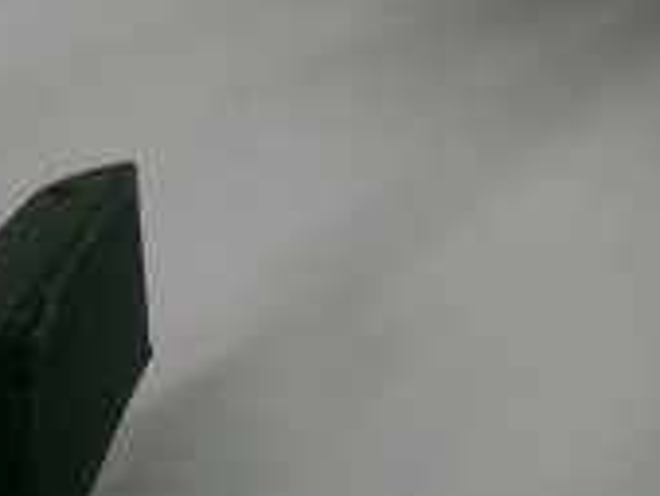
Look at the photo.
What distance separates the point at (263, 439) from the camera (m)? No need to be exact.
The point at (263, 439) sits about 0.14 metres away.

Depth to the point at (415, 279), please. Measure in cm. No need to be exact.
17 centimetres or so.

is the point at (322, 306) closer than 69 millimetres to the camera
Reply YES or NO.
NO

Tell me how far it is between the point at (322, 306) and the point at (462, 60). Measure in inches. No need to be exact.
Best guess: 3 inches.

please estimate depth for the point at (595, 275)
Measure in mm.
It's roughly 184 millimetres from the lens.

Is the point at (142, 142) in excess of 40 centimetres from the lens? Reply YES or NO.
NO

